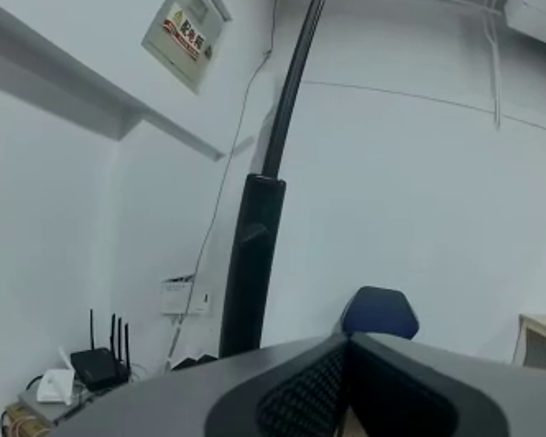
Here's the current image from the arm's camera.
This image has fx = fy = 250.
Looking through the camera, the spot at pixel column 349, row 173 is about 1558 mm away.
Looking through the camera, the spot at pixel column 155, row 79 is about 1019 mm away.
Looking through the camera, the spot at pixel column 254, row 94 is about 1781 mm away.
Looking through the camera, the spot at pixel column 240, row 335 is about 224 mm away.
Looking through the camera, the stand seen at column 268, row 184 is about 225 mm away.
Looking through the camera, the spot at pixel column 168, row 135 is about 1283 mm away.
